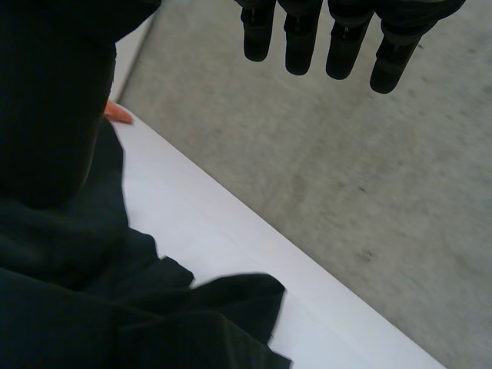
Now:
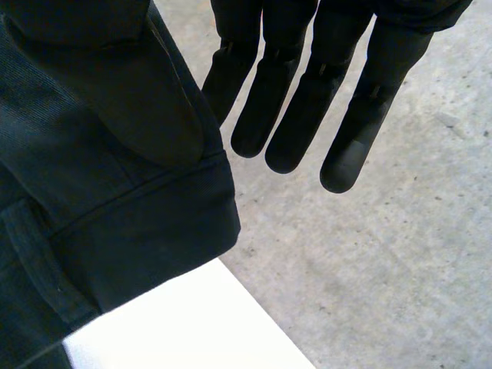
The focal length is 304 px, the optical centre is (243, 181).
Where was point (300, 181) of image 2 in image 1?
[421, 152]
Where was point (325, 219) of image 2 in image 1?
[471, 195]
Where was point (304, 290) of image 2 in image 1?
[459, 300]
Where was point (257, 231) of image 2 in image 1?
[371, 227]
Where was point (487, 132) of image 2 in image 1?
out of view
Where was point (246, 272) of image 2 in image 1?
[367, 284]
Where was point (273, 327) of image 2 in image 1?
[425, 357]
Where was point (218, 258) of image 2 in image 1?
[326, 270]
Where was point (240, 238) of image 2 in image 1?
[350, 241]
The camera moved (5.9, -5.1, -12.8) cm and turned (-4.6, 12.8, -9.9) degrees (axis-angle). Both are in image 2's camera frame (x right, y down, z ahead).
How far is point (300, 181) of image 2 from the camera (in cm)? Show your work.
In image 1: (421, 152)
Lens distortion: small
Corrected for the turn = (421, 152) rotated by (4.6, -12.8, 9.9) degrees = (344, 154)
Shift in x = 344 - 300 = 44 px
Pixels from centre = 344 - 243 = 101 px
Depth = (focal length · move right - pixels from centre · move ahead) / shift = (304 · 5.9 - 101 · (-12.8)) / 44 = (1793.6 - (-1292.8)) / 44 = 3086.4 / 44 = 70.1 cm
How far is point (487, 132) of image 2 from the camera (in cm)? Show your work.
In image 1: out of view, so can't triangulate
Depth by eye ≈ 58.9 cm
